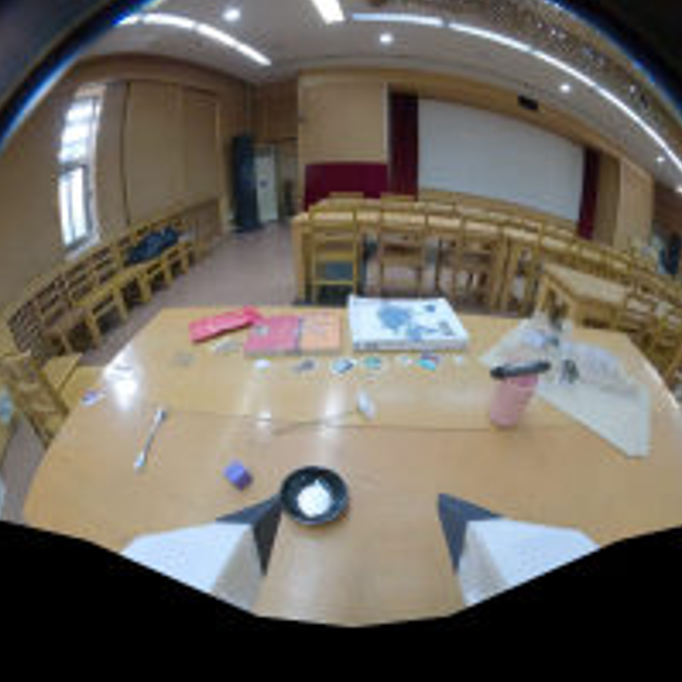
<question>Please tell me whether pixel (337, 241) or pixel (587, 368) is farther from the camera. Return JSON.</question>
<answer>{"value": "pixel (337, 241)"}</answer>
<question>Find any table. Give the pixel, then the depth in m. Return JSON.</question>
<answer>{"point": [176, 436], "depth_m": 0.46}</answer>
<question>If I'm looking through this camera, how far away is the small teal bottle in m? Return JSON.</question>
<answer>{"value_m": null}</answer>
<question>Find the dish. Give the pixel, then the depth in m. Return JSON.</question>
<answer>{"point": [313, 495], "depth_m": 0.38}</answer>
